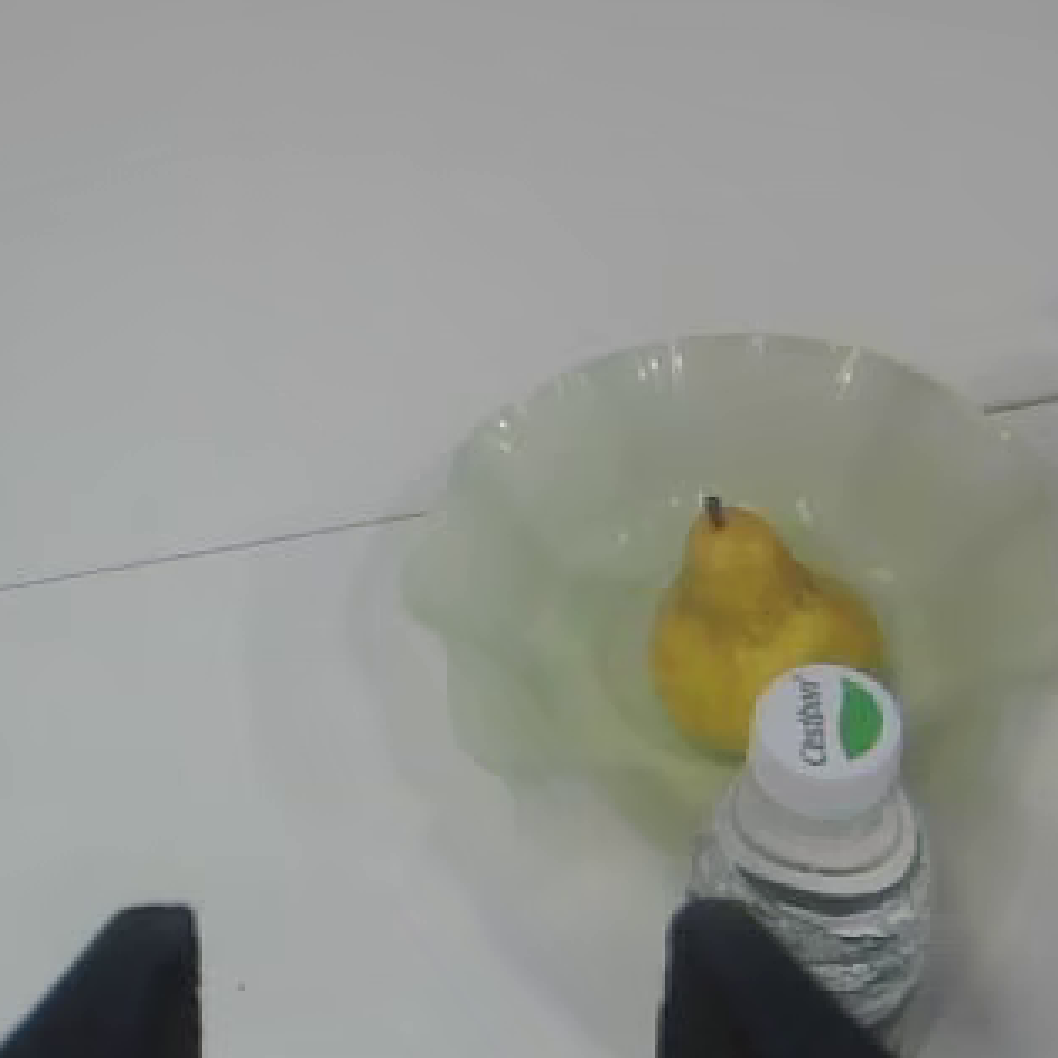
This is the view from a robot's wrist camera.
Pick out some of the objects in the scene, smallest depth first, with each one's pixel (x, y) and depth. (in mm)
clear plastic bottle: [817, 838], 366 mm
yellow pear: [740, 612], 512 mm

